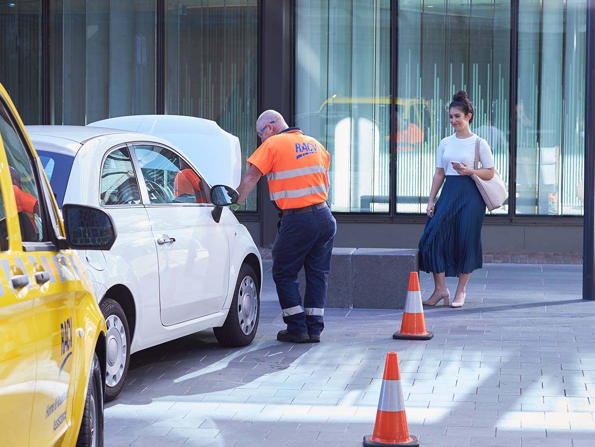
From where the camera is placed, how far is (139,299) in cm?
633

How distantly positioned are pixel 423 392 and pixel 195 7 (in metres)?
11.0

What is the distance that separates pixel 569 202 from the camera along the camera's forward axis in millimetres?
15335

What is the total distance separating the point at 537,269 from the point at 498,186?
140 inches

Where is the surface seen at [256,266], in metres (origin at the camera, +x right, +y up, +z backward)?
(-0.35, -0.36, -8.44)

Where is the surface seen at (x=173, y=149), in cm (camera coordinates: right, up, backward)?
(-92, 55, -743)

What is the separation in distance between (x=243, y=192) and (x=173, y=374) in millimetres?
1623

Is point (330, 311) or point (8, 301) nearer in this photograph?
point (8, 301)

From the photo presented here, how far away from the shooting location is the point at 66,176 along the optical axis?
5972mm

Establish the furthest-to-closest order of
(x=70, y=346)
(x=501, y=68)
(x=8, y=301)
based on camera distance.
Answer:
(x=501, y=68)
(x=70, y=346)
(x=8, y=301)

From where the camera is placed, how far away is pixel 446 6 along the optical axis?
15521 millimetres

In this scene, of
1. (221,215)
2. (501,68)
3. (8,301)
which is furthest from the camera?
(501,68)

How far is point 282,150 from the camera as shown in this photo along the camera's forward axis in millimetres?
8124

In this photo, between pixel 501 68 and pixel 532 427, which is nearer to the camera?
pixel 532 427

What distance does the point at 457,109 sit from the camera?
10.1 metres

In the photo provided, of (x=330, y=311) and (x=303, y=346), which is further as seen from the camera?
(x=330, y=311)

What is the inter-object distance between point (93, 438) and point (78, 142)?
2590mm

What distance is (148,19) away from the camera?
53.6 feet

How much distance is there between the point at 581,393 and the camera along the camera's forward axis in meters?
6.48

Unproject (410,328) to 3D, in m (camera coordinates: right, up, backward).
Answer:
(0.96, -0.89, -8.44)

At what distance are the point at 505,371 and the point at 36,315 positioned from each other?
4662 mm

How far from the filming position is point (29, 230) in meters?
3.40

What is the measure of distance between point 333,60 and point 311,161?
791cm
